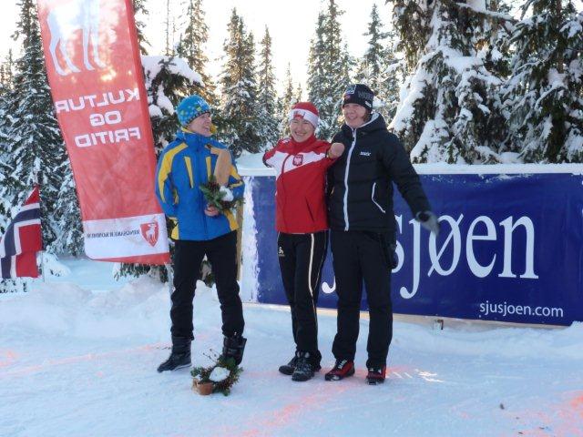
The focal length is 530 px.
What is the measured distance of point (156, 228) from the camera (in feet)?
17.4

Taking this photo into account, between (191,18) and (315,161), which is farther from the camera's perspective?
(191,18)

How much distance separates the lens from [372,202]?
11.9 feet

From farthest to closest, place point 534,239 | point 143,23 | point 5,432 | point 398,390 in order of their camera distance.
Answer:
point 143,23 → point 534,239 → point 398,390 → point 5,432

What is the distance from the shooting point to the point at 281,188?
388cm

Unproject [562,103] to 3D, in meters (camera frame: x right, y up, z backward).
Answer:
(3.80, 1.61, -7.36)

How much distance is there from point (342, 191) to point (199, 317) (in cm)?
237

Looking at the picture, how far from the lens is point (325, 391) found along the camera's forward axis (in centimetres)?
347

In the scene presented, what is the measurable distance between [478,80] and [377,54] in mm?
37036

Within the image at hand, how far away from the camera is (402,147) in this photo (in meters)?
3.56

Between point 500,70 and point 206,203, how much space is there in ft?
25.7

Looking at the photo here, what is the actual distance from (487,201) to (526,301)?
3.04 ft

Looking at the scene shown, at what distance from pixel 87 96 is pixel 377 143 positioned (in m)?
3.24

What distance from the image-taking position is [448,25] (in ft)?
30.8

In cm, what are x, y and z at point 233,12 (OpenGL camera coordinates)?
(-467, 1665, -4241)

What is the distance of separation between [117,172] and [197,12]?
39.5 m

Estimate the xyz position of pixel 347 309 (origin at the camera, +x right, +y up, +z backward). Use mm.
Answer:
(404, -660, -3789)

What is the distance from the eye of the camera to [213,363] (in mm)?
4125

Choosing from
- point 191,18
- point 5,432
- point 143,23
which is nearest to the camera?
point 5,432

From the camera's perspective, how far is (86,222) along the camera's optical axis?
554cm

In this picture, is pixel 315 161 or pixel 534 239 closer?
pixel 315 161

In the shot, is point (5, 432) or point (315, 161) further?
point (315, 161)

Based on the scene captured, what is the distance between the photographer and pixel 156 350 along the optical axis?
14.8 ft
